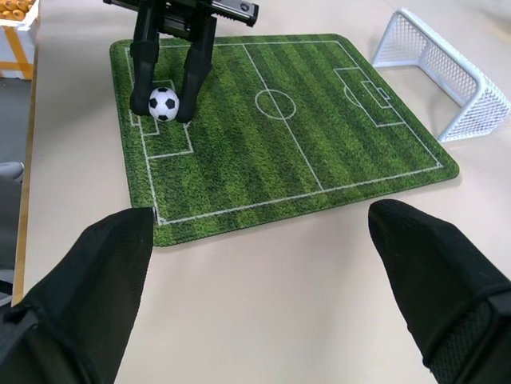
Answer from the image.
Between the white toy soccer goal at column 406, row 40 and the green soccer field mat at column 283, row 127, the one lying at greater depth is the white toy soccer goal.
